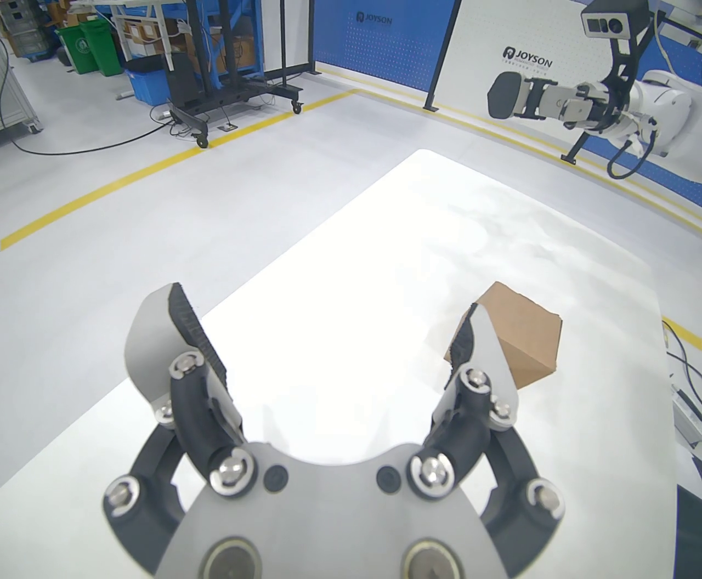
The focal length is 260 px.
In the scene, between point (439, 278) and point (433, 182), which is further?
point (433, 182)

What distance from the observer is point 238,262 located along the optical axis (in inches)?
46.55

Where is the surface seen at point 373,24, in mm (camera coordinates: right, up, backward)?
(385, 2737, -2498)

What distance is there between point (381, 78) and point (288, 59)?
108.7 centimetres

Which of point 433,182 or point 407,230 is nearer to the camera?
point 407,230

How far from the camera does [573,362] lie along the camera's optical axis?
0.349m

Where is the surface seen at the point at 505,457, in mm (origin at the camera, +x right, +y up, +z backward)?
(50, -48, -73)

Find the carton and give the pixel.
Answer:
(521, 335)

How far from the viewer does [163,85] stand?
1.871 meters

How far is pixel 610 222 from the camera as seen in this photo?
1.746 m

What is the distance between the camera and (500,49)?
6.766 ft

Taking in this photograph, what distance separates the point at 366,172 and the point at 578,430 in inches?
70.78

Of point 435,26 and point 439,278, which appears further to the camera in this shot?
point 435,26

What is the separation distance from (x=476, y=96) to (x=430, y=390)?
3198mm

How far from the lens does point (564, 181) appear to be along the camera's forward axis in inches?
81.08

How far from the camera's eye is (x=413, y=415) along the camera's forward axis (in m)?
0.278

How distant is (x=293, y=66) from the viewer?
2919 millimetres

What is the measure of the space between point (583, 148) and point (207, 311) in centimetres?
336.7
